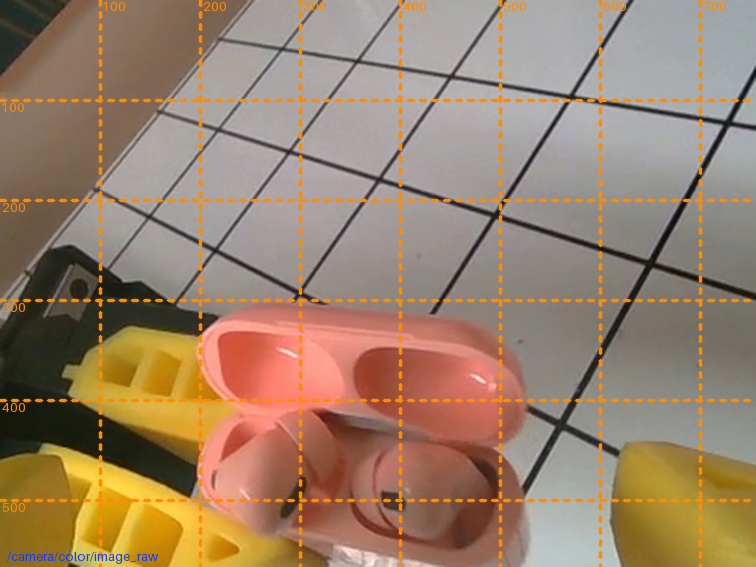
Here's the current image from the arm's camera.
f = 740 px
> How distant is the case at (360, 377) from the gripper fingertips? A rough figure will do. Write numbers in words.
Three centimetres.
